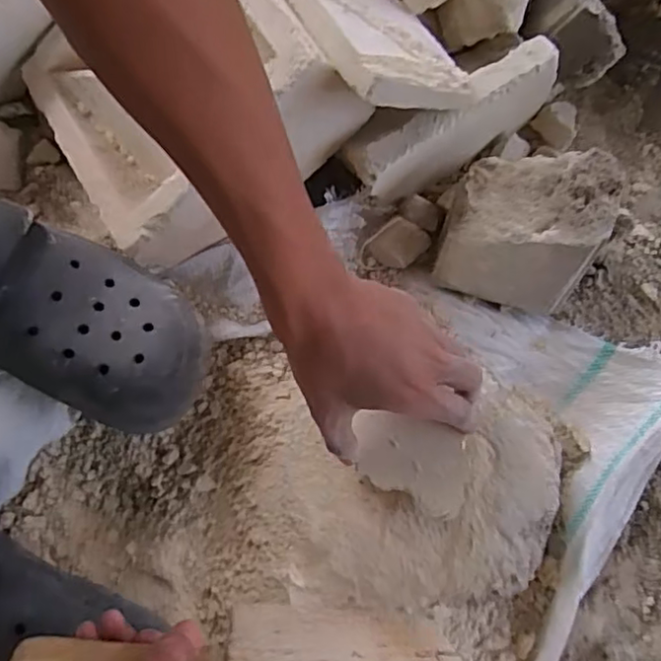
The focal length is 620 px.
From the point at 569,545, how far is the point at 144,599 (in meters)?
0.32

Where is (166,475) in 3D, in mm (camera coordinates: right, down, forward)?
(-129, 114, 487)

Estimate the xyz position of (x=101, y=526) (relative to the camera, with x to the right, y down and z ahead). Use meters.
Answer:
(-0.182, 0.155, 0.492)

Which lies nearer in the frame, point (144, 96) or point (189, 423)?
point (144, 96)

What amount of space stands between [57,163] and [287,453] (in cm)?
31.4

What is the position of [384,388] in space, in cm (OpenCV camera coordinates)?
(3.1, 3.3, 35.6)

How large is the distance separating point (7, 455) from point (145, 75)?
0.36 meters

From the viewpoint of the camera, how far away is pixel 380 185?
1.572 feet

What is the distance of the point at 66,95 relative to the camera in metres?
0.50

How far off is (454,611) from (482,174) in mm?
323

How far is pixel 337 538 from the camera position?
17.33 inches

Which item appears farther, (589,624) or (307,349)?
(589,624)

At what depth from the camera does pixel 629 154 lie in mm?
551

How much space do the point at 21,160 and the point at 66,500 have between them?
28.6 cm

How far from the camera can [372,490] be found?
442 millimetres

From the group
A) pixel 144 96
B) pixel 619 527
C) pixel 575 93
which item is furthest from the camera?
pixel 575 93

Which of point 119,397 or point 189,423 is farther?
point 189,423

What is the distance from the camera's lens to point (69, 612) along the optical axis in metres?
0.41

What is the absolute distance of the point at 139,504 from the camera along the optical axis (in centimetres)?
48.8

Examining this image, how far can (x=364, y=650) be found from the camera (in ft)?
1.21

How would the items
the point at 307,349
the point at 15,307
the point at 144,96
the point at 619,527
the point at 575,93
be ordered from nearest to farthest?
the point at 144,96 < the point at 307,349 < the point at 15,307 < the point at 619,527 < the point at 575,93

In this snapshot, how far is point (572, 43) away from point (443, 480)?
14.13 inches

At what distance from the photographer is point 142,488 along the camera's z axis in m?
0.49
